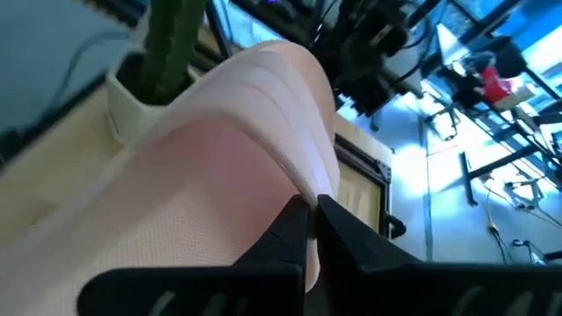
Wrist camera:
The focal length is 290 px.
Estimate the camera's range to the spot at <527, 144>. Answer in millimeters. It's roughly 3007 millimeters from the lens.
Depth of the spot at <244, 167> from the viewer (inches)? Around 5.5 inches.
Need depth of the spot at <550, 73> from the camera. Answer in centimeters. I'd say 312.7 centimeters.
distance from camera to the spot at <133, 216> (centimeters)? Close to 13.5 centimeters.
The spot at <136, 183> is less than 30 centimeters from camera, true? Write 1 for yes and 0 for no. 1
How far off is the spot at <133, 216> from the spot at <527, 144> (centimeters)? Best guess: 391.1 centimeters.
